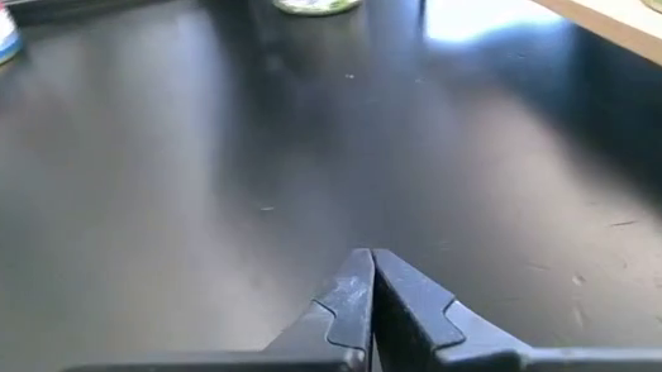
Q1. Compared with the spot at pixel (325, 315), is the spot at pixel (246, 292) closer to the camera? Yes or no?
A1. No

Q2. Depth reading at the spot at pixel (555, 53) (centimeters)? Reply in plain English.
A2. About 28.3 cm.

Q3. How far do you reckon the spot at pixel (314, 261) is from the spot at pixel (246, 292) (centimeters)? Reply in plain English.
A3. It comes to 3.0 cm.

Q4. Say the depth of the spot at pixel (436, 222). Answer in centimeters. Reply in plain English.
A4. Around 17.9 cm.

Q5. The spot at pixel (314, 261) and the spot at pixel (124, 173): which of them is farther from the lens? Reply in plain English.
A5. The spot at pixel (124, 173) sits farther back.

